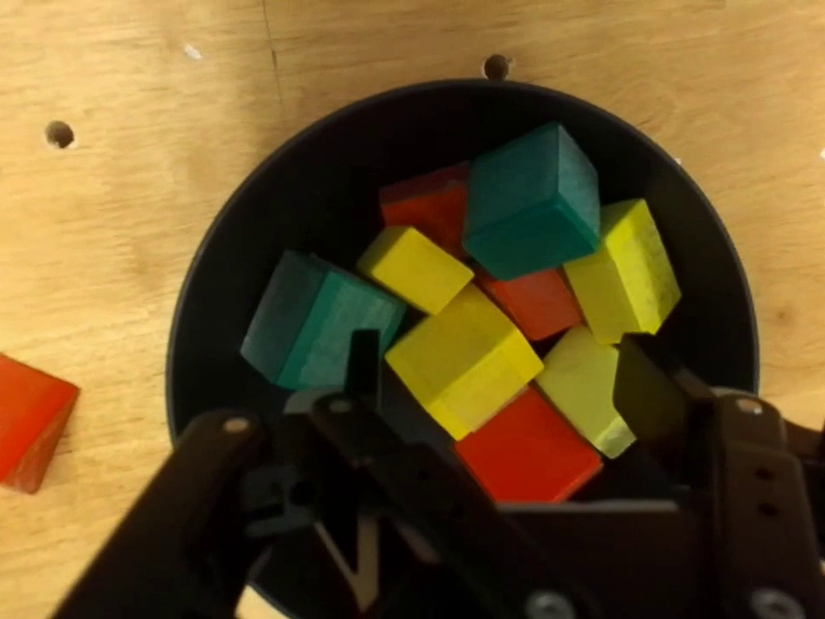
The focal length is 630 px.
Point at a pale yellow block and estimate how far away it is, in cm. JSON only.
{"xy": [407, 263], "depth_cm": 19.8}
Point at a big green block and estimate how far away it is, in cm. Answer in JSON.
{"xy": [534, 199], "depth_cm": 17.0}
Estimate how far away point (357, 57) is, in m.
0.229
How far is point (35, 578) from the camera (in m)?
0.245
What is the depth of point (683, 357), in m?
0.207
